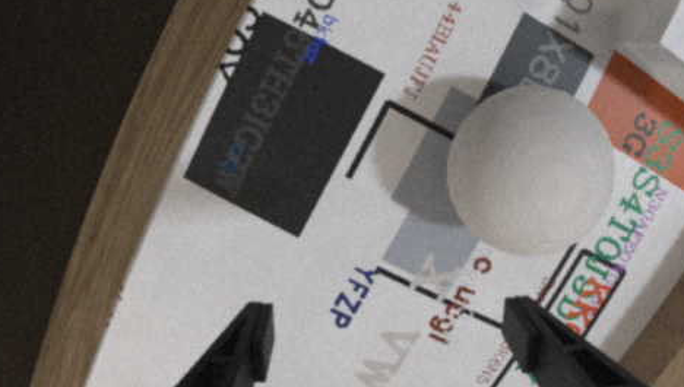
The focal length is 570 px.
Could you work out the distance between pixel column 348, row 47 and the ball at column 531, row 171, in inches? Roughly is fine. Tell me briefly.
It comes to 3in.
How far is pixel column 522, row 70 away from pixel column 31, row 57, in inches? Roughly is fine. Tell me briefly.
approx 26in
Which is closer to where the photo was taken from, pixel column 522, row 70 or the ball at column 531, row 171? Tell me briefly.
The ball at column 531, row 171 is nearer the lens.
